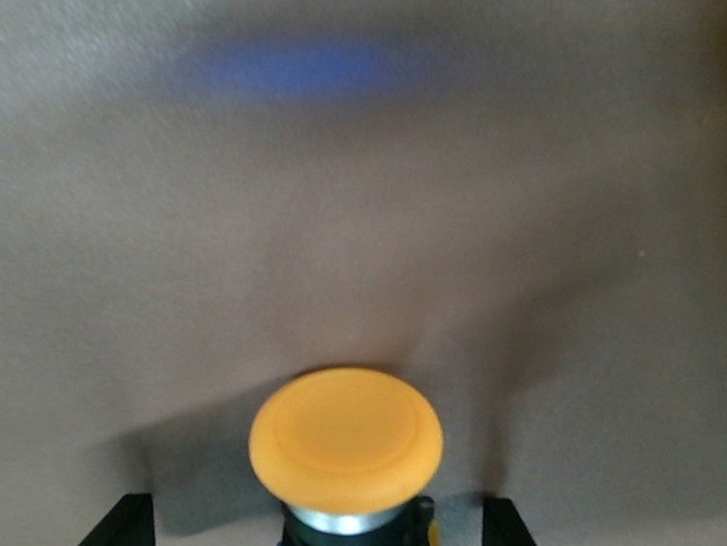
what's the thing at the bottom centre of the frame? It's a round, mushroom-shaped cap like a push button, with a metallic collar under it.
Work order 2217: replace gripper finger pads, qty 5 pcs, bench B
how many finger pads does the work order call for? 5 pcs
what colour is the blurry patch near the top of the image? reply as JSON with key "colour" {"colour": "blue"}
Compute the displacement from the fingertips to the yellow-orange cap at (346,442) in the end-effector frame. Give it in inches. right 0.3, up 1.6 and back 2.0
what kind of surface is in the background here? a plain greyish surface
